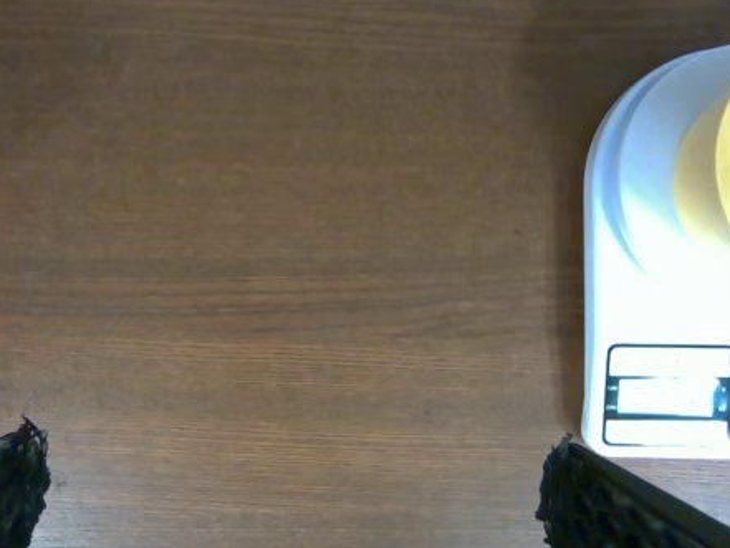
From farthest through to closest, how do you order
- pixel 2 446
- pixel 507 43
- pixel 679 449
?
pixel 507 43 → pixel 679 449 → pixel 2 446

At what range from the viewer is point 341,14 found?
0.32 m

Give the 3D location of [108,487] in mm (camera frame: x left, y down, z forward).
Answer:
(146, 122, 289)

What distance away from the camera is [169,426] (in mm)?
295

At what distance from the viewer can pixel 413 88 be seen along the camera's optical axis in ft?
1.06

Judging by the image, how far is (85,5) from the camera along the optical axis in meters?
0.31

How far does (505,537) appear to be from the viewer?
1.021ft

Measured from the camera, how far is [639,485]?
0.08 meters

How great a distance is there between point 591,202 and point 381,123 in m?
0.12

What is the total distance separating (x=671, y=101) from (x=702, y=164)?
0.06m

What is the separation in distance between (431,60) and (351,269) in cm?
13.3

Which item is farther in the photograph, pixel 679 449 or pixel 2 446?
pixel 679 449

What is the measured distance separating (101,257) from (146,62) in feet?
0.39

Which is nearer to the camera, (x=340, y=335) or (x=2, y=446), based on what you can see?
(x=2, y=446)

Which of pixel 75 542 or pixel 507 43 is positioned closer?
pixel 75 542

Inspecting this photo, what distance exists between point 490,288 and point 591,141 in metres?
0.10

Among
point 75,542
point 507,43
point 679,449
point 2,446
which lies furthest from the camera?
point 507,43

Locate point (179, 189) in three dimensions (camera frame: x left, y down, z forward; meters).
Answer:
(0.109, -0.049, 0.305)

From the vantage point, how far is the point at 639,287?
11.95 inches

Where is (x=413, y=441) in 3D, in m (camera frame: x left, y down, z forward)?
(-0.026, 0.095, 0.309)

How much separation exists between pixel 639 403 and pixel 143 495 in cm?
27.9

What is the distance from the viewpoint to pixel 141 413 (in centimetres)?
29.4

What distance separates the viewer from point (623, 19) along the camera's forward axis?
0.34m
